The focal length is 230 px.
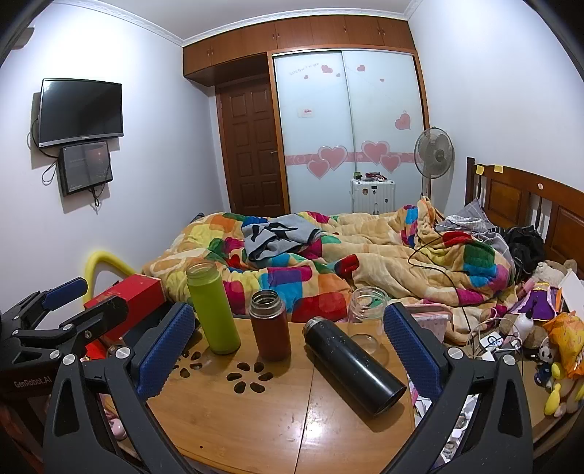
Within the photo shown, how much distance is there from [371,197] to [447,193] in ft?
2.553

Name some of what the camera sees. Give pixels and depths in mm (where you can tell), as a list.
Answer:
- brown cup [269,324]: 333 mm
- clear jar [366,319]
- green cup [213,307]: 351 mm
- black cup [353,363]: 275 mm

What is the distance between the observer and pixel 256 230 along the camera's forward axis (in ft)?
3.346

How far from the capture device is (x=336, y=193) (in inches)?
87.29

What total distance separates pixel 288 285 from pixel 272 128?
2.478 metres

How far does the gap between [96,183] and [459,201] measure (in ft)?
8.705

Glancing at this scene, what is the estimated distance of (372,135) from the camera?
1.927 m

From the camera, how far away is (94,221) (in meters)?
1.058

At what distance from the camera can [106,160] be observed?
1.049m

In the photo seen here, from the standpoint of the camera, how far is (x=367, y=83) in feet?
5.632

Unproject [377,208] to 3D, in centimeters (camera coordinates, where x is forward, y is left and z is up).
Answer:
(174.9, -75.8, 28.1)

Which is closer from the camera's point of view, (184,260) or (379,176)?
(184,260)

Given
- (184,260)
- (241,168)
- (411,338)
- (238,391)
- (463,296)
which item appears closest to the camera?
(411,338)

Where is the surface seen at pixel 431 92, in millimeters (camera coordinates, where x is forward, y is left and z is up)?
(1473, -1401, 1444)

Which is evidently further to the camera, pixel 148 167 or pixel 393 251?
pixel 148 167

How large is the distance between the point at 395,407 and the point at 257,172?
2901 mm

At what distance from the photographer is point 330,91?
71.99 inches

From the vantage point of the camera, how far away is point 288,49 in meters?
1.642
